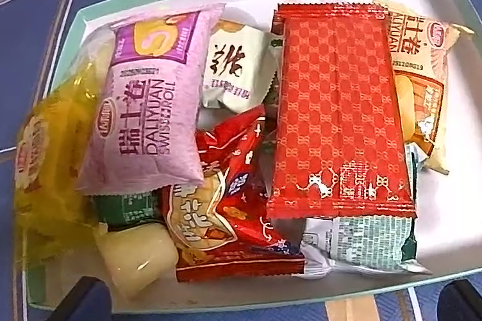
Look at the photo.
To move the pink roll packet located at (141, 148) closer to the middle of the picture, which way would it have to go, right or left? right
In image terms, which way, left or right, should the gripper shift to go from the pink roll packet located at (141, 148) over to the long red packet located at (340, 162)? right
